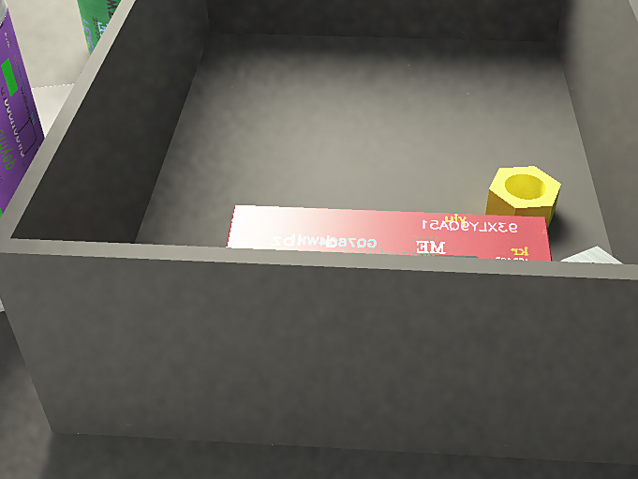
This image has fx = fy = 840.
For this image, is the camera closer to the nut located at (524, 188) or not, when compared with the surface at (581, 258)?
A) No B) Yes
Answer: A
How far away from the viewer does the surface at (254, 199) sit?
A) 30.5 inches B) 21.0 inches
Answer: B
The nut located at (524, 188) and the surface at (260, 375): distance?
A) 4.6 inches B) 9.3 inches C) 19.1 inches
Answer: B
the depth at the surface at (125, 287)?
A) 32.2 inches B) 20.6 inches C) 13.2 inches
Answer: C
how far away is the surface at (260, 375) from the camera in this shot
A) 14.4 inches B) 36.5 inches C) 22.9 inches
Answer: A
Camera distance of the surface at (431, 386)?
A) 14.2 inches B) 28.9 inches
Answer: A
